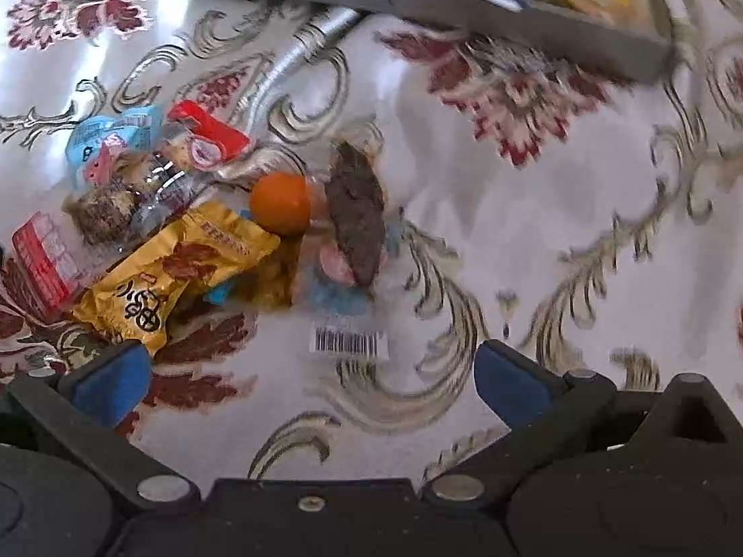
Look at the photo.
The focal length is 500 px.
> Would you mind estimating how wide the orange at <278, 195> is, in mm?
32 mm
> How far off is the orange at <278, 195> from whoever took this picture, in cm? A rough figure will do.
26 cm
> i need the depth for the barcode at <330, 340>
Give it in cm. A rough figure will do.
22 cm
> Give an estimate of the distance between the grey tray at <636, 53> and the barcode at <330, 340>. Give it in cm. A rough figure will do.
25 cm
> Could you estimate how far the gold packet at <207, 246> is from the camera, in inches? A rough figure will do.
10 in
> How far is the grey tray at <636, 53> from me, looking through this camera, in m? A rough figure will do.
0.25 m
